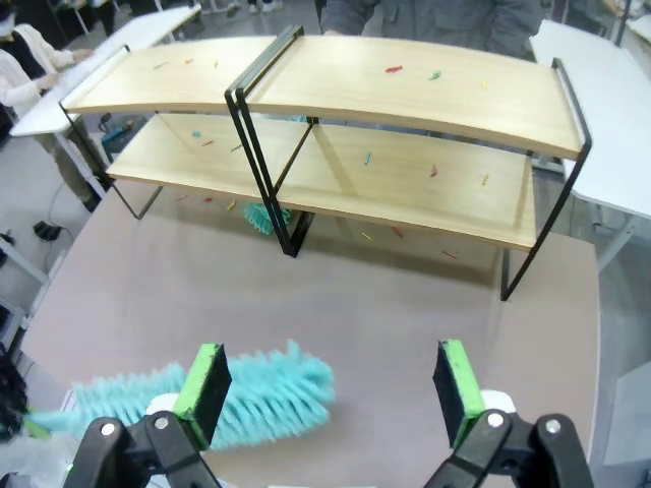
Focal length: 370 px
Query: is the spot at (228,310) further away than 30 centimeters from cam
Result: yes
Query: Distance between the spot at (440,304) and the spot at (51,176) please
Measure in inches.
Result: ~119.8 inches
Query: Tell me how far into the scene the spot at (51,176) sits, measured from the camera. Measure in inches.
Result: ~92.1 inches
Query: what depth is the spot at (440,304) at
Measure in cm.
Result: ~60.5 centimeters
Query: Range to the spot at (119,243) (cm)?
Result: ~77.4 centimeters
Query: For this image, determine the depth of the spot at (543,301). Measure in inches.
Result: ~22.7 inches
